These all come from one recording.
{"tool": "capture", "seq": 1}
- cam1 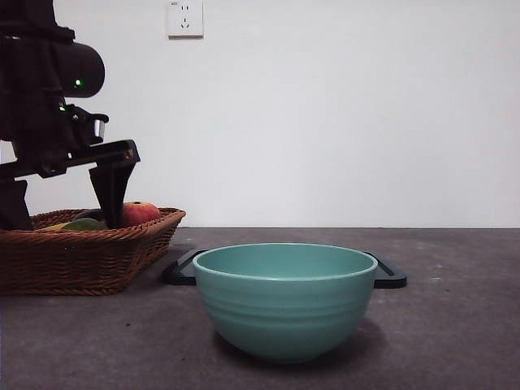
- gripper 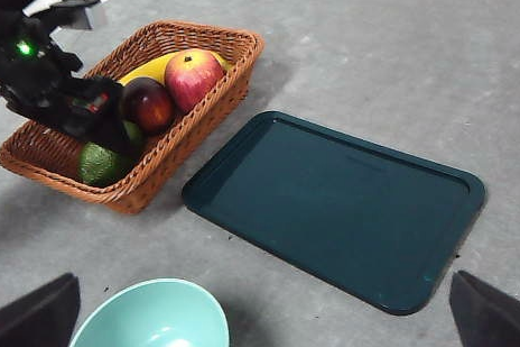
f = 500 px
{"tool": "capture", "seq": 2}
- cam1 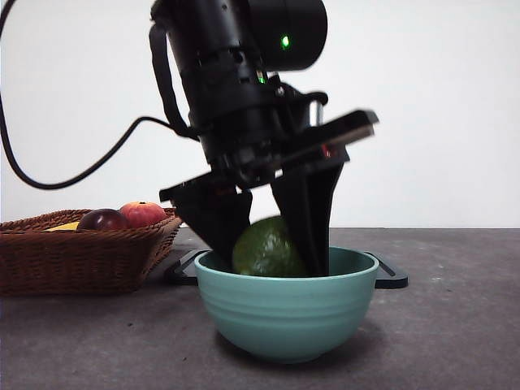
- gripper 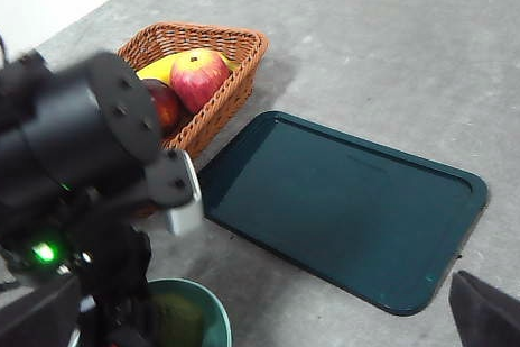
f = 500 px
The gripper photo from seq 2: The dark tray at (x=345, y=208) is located 36.6 centimetres from the end effector's fingertips.
